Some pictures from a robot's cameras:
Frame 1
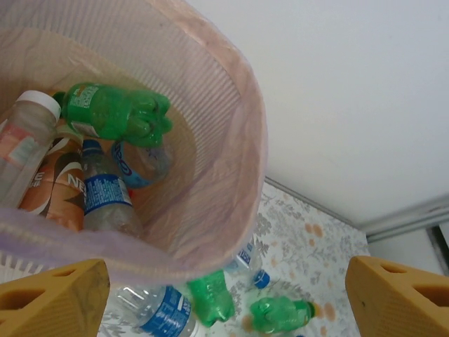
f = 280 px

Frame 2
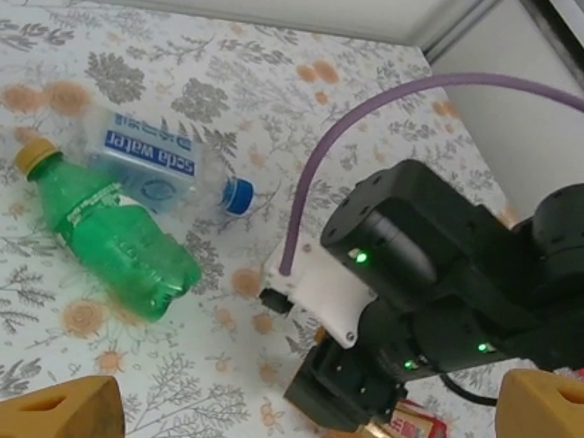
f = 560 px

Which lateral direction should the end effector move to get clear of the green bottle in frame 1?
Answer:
Right
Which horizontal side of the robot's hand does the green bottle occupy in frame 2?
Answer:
Left
